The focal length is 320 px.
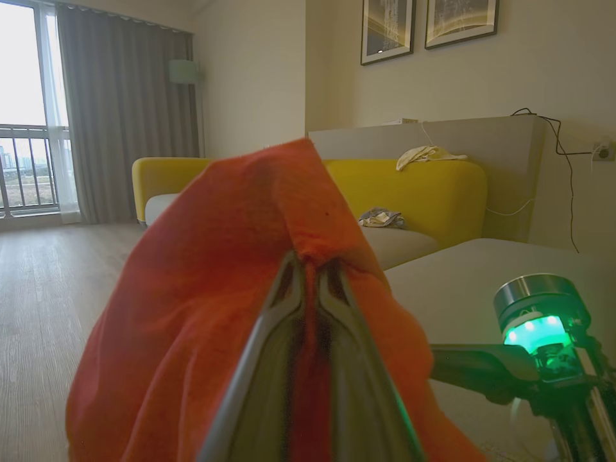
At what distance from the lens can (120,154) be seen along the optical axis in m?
3.09

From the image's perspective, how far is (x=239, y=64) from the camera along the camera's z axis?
2817mm

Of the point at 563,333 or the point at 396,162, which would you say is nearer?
the point at 563,333

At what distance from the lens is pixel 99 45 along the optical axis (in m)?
2.82

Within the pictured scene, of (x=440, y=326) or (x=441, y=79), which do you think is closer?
(x=440, y=326)

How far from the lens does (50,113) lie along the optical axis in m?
2.79

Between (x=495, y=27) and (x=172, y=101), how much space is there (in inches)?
118.57

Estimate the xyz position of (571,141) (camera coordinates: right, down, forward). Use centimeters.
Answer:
(122.4, -41.6, 137.5)

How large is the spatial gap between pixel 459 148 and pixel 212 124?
2595mm

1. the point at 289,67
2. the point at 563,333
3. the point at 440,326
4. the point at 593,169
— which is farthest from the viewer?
the point at 289,67

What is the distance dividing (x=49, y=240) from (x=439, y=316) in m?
2.90

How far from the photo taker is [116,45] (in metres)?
2.91

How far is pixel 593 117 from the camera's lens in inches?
51.29

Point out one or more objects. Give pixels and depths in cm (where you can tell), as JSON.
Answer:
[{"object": "cloth", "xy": [213, 308]}, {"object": "yellow sofa", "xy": [418, 185], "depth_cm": 144.0}]

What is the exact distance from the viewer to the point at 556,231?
1451mm

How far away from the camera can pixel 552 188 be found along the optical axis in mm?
1450

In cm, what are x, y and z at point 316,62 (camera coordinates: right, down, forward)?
(6.2, -125.4, 229.6)

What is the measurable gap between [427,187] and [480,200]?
24.8 cm
